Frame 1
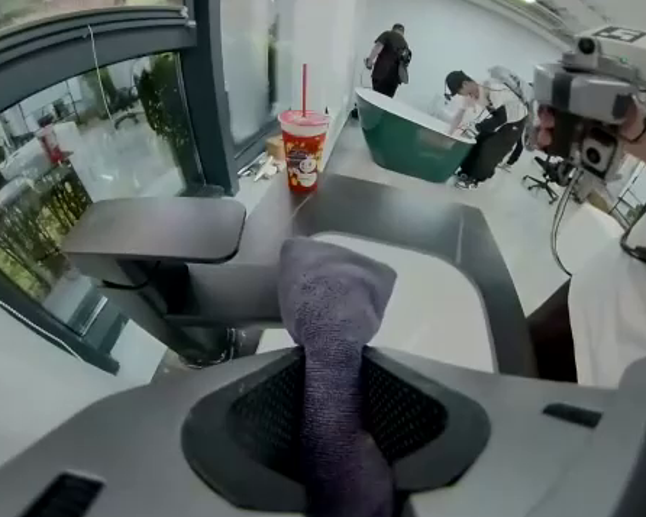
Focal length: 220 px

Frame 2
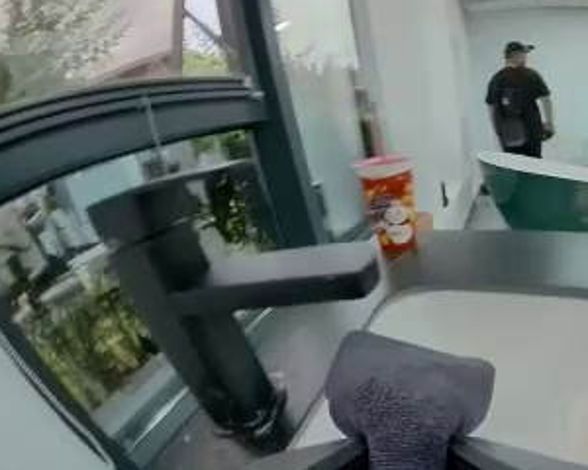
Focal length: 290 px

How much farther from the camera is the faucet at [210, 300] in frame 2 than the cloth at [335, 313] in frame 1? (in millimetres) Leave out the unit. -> 50
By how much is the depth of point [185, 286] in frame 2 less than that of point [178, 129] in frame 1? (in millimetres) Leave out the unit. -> 497
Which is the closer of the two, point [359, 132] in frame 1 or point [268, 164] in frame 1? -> point [268, 164] in frame 1
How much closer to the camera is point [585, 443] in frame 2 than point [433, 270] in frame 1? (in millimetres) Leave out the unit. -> 241
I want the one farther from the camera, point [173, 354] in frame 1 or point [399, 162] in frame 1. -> point [399, 162] in frame 1
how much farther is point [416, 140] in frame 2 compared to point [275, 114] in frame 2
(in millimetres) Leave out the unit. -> 586
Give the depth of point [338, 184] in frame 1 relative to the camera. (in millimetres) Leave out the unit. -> 443
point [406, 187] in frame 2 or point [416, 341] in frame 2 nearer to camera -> point [416, 341] in frame 2
